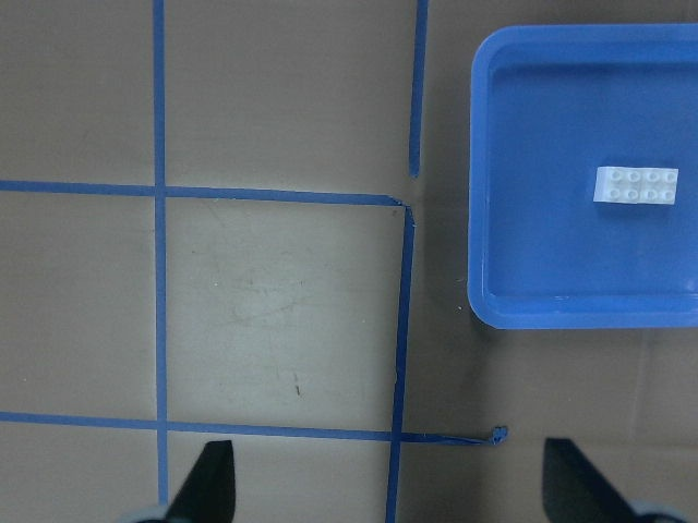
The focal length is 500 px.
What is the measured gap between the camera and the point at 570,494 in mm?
127

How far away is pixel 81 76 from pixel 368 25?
271 millimetres

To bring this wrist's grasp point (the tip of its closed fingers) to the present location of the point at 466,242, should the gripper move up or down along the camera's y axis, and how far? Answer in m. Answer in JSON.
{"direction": "up", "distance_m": 0.076}

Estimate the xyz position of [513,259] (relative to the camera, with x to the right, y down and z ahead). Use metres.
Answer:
(0.153, -0.001, 0.484)

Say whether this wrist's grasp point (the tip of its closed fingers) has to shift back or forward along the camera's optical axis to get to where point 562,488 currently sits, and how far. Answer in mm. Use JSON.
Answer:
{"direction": "back", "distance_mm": 28}

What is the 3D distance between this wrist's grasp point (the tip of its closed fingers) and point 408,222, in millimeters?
338

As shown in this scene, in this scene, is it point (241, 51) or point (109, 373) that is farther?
point (109, 373)

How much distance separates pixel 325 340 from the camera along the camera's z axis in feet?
1.645

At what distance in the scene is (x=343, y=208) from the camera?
48.2cm

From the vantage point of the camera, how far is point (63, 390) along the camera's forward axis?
20.27 inches

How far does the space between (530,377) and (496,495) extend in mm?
132

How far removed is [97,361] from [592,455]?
20.18 inches

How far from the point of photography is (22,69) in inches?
18.46

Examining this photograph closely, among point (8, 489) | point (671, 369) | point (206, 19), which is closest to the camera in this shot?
point (206, 19)

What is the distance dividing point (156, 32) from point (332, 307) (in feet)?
0.998

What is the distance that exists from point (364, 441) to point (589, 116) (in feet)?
1.258

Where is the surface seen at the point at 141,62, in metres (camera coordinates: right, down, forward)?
(-0.197, -0.184, 0.466)

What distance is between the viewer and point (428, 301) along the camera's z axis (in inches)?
19.43

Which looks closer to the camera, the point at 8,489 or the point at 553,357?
the point at 553,357

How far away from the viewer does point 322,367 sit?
50.6 cm

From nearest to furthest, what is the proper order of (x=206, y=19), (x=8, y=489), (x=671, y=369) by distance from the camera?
(x=206, y=19), (x=671, y=369), (x=8, y=489)

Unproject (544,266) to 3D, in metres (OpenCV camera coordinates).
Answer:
(0.184, 0.006, 0.485)

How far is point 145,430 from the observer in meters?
0.520

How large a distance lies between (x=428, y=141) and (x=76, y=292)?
374 millimetres

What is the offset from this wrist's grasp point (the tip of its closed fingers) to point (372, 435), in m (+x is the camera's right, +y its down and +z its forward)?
(0.007, 0.120, 0.355)

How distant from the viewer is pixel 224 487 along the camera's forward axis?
133 mm
